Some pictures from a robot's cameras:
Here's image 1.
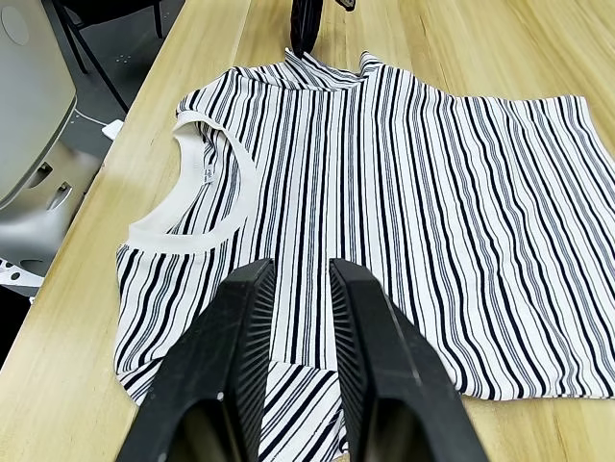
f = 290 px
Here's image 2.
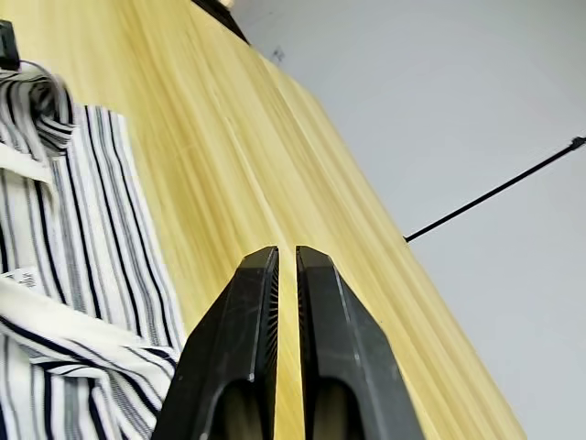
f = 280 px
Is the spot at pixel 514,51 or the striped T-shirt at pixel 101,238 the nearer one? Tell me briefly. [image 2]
Should be the striped T-shirt at pixel 101,238.
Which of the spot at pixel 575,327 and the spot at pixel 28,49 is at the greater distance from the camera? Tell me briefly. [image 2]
That's the spot at pixel 575,327.
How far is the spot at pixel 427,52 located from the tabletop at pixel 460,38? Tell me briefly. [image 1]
Best guess: 67 mm.
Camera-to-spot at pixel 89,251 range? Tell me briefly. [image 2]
Roughly 172 mm.
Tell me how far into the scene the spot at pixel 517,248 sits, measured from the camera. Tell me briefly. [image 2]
Roughly 998 mm from the viewpoint.
